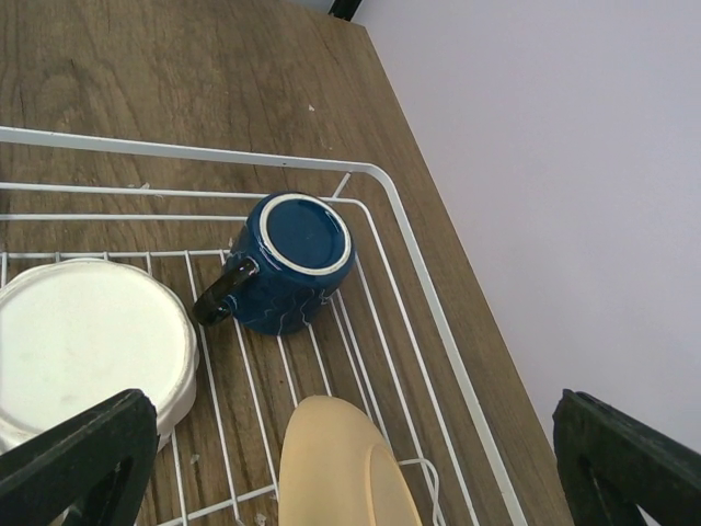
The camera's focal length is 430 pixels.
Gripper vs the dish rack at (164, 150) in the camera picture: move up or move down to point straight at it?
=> Up
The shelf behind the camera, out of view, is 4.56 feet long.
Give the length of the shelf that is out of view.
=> 4.56 feet
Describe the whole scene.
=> A white wire rack stands on a brown wood-grain surface beside a plain pale wall. Several pieces of kitchenware rest in it, including a white round dish, a dark blue mug and a smooth tan item. Two dark gripper fingers reach in from the lower corners.
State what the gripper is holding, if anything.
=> The gripper isn't holding anything; its fingers are wide open.
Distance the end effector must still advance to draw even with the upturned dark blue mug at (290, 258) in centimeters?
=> Roughly 19.2 centimeters
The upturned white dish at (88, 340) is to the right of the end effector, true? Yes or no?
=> No
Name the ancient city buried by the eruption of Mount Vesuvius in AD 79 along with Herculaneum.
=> Pompeii
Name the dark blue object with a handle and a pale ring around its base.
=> An upturned mug
